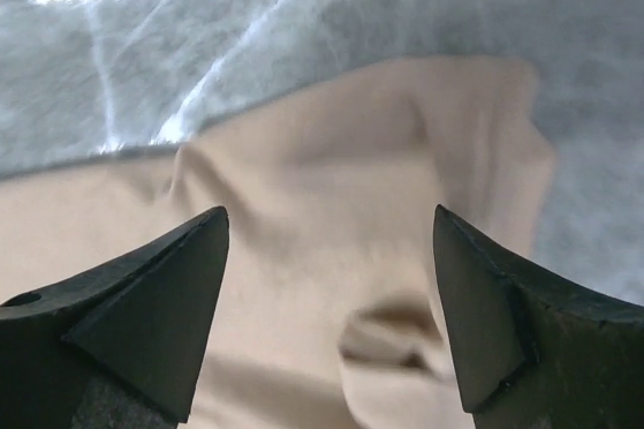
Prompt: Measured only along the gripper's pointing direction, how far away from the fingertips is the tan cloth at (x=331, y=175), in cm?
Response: ~3.5 cm.

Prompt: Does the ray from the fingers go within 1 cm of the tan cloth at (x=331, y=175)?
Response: No.

